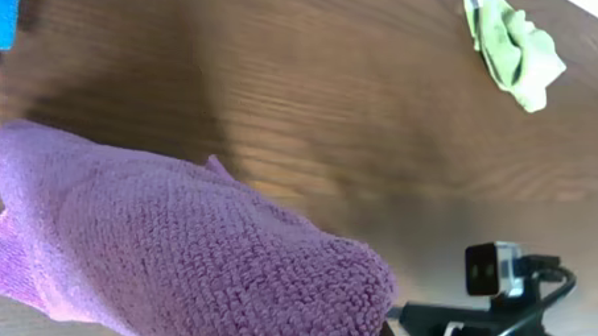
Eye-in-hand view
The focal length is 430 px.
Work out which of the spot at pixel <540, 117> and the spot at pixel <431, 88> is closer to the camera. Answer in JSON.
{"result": "spot at pixel <431, 88>"}
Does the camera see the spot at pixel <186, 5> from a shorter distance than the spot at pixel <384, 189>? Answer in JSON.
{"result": true}
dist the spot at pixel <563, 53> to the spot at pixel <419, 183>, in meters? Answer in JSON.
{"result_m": 0.421}
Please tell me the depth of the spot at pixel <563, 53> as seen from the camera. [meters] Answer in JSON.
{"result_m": 0.686}
